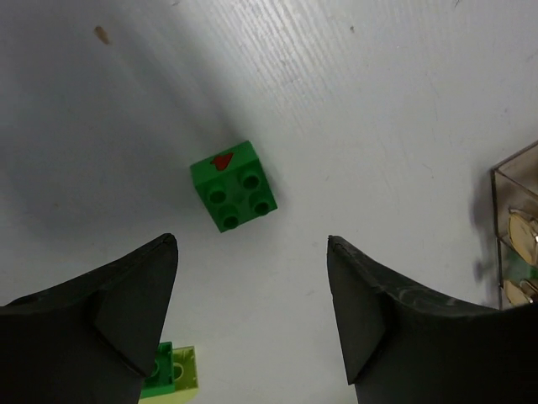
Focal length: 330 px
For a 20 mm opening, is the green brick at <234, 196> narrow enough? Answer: no
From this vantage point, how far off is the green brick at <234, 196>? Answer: ~15.3 cm
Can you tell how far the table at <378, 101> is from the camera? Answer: ~16.7 cm
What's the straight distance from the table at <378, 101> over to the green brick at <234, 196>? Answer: ~8.8 cm
